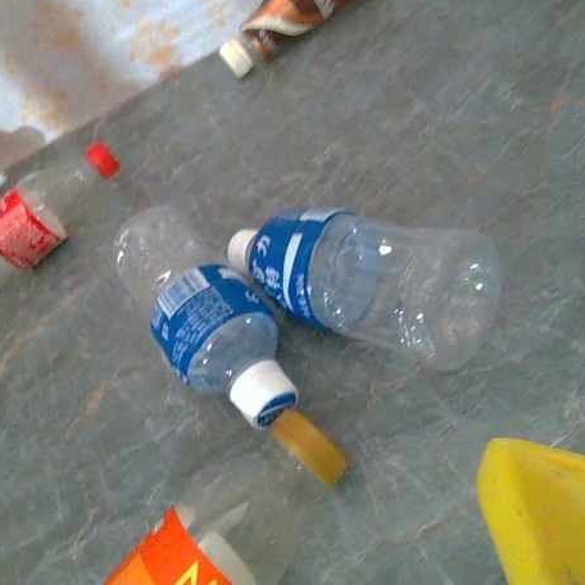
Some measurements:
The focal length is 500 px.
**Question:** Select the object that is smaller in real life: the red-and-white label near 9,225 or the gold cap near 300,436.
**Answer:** the gold cap

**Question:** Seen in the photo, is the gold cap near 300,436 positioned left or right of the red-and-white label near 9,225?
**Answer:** right

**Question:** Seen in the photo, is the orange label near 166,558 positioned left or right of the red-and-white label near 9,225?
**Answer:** right

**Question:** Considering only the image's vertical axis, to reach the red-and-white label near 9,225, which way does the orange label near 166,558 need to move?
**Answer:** up

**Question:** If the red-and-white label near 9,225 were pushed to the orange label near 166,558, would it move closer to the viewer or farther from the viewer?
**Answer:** closer

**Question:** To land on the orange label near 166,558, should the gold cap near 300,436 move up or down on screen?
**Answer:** down

